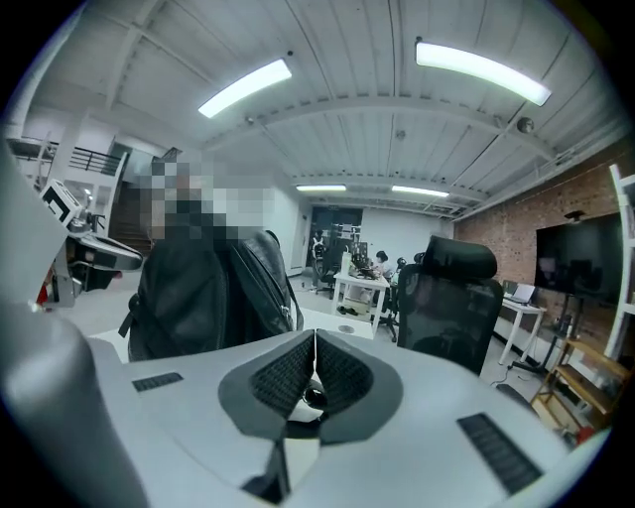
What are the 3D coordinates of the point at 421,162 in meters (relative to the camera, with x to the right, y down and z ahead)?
(1.905, -1.740, 2.145)

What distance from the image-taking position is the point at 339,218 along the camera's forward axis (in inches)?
186.90

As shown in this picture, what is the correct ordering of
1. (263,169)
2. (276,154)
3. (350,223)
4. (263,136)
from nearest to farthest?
(263,136), (276,154), (263,169), (350,223)

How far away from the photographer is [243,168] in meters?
3.24

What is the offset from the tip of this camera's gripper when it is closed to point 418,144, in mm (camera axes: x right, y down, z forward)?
(1584, -1814, 1636)

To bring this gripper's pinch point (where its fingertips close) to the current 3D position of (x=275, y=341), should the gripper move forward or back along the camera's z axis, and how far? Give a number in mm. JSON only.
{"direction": "back", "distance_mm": 19}

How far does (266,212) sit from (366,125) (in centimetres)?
254.7

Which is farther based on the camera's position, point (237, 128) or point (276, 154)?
point (276, 154)

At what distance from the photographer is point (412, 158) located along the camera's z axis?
212.2 cm

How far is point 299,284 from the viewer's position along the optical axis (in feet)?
13.38

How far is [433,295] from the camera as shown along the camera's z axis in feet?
1.65

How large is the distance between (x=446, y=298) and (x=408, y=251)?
4.24 metres

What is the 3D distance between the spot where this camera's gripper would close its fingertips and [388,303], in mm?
2156

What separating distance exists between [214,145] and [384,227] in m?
4.64

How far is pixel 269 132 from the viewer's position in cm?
201.6

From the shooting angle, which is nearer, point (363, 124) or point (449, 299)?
point (449, 299)

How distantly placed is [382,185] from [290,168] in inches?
86.03

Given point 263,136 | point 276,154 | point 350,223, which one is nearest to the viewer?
point 263,136

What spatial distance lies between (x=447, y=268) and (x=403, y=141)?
7.856 ft

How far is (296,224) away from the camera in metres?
4.43

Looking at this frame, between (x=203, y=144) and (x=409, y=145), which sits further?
(x=203, y=144)

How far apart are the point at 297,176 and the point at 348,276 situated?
3.20 metres

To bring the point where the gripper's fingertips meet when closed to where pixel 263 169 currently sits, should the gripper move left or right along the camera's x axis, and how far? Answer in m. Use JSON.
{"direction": "left", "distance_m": 1.252}

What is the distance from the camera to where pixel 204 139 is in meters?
2.02

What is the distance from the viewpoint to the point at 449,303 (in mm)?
471

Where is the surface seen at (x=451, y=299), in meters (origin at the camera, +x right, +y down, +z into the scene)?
(0.541, 0.168, 0.470)

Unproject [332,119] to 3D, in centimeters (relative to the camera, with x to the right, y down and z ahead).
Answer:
(22.6, -194.4, 167.1)
